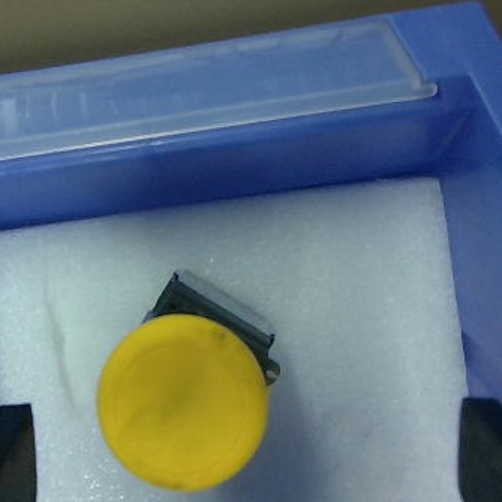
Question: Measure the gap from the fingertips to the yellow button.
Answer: 1.9 centimeters

